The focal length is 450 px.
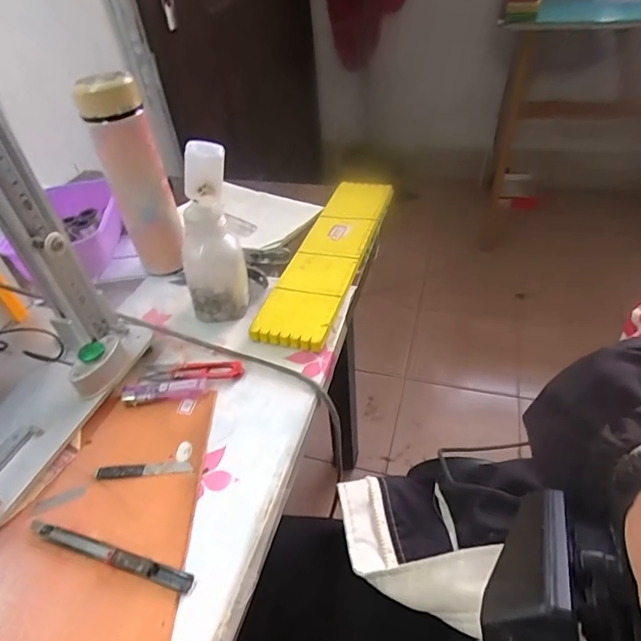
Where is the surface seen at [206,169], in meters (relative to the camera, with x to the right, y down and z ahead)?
(-0.100, -0.132, 0.393)

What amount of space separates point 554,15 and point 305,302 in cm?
132.2

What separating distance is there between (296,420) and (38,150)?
1.045 meters

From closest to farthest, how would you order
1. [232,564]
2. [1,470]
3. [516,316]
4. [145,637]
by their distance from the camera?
1. [145,637]
2. [232,564]
3. [1,470]
4. [516,316]

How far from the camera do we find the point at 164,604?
0.971ft

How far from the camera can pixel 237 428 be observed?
398 millimetres

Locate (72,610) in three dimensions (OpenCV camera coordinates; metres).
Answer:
(-0.163, 0.190, 0.296)

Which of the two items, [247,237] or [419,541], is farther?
[247,237]

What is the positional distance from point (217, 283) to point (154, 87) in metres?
0.732

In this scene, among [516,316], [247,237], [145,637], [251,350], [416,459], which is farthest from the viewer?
[516,316]

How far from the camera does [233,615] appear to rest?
294mm

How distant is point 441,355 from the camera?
156.0cm

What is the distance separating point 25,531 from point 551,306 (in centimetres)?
152.1

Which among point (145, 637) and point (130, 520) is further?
point (130, 520)

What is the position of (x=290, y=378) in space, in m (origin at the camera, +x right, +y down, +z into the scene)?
(-0.029, 0.055, 0.430)

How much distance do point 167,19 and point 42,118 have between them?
35.6 cm

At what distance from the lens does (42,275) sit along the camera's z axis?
39.5cm

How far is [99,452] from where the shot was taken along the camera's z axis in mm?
383

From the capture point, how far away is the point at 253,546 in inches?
12.75

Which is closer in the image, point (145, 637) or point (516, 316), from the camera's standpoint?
point (145, 637)

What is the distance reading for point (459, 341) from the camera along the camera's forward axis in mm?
1524

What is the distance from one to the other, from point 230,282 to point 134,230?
15.4cm

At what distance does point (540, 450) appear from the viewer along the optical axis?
0.230 metres
